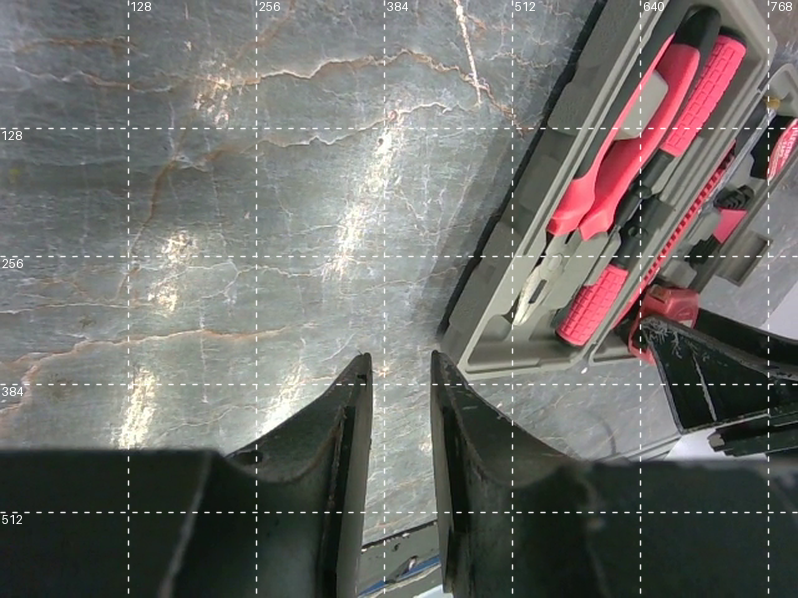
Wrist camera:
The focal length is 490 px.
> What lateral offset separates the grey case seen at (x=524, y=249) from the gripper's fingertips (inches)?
right 2.1 in
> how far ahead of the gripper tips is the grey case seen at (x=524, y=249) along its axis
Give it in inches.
roughly 2.9 in
